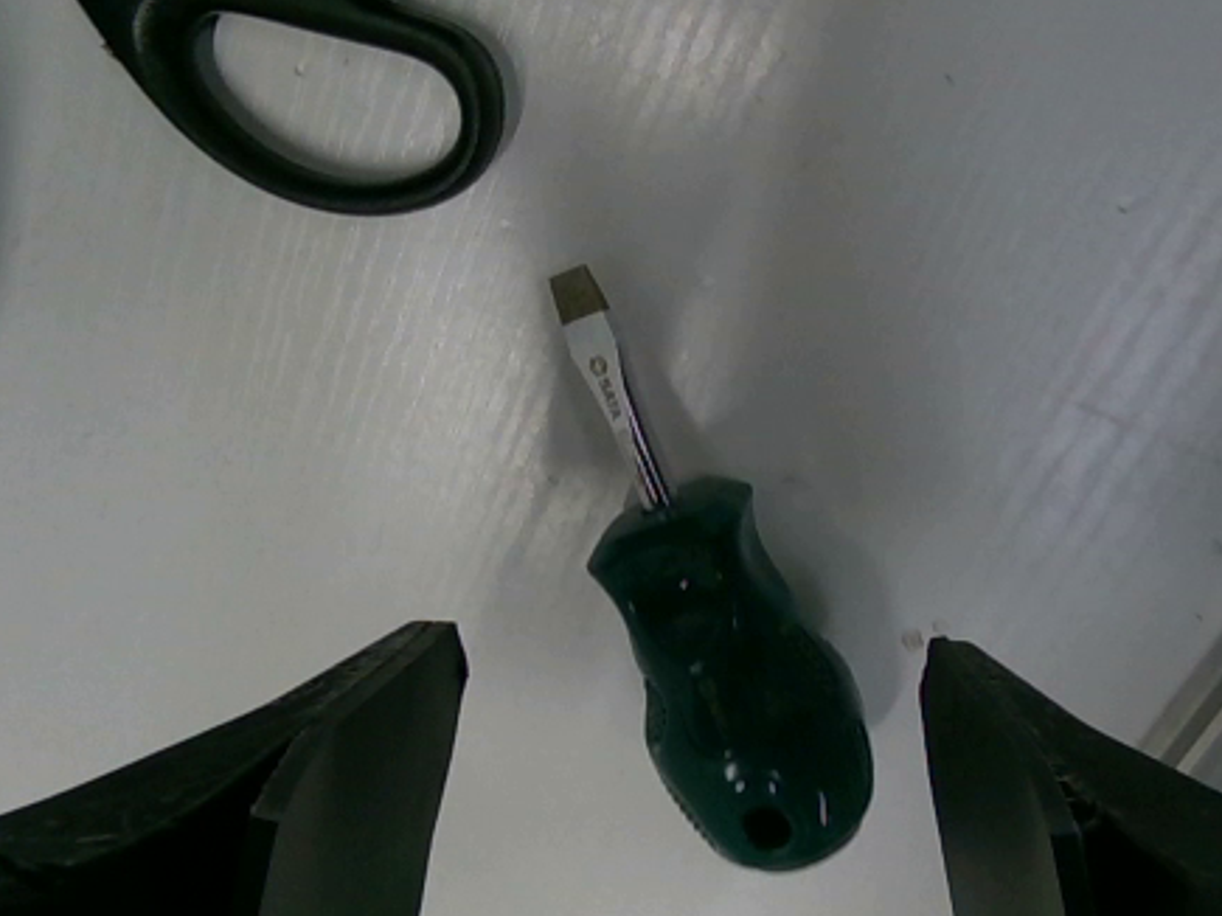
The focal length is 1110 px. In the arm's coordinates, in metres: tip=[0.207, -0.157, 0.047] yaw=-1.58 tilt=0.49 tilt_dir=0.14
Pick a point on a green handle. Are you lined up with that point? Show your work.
Green handle: at (757, 720)
Spot straight below the gripper: (690, 625)
Gap right in the picture ≈ 0.010 m
Gap up in the picture ≈ -0.013 m
Picture right, in the arm's axes = (cos(yaw), sin(yaw)) = (cos(-1.58), sin(-1.58)) = (-0.009, -1.000)
Picture up, in the arm's axes = (-sin(yaw), cos(yaw)) = (1.000, -0.009)
Move = gap right × picture right + gap up × picture up = 0.010 × (-0.009, -1.000) + (-0.013) × (1.000, -0.009) = (-0.013, -0.010) m
Goal = tip + move = (0.207, -0.157) + (-0.013, -0.010) = (0.194, -0.167) m
Distance to move = √((-0.013)² + (-0.010)²) = 0.016 m
Lined up (within 0.02 m)? 0.016 < 0.02, so yes
